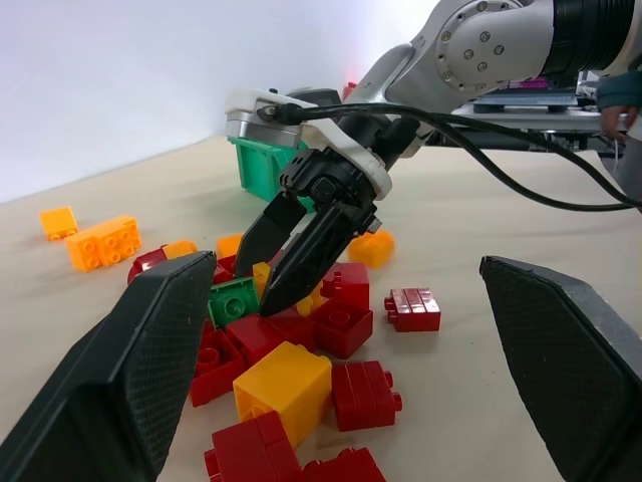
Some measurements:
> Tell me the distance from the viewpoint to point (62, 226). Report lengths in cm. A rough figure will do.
41 cm
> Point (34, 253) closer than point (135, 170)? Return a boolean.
true
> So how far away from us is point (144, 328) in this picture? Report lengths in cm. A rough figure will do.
6 cm
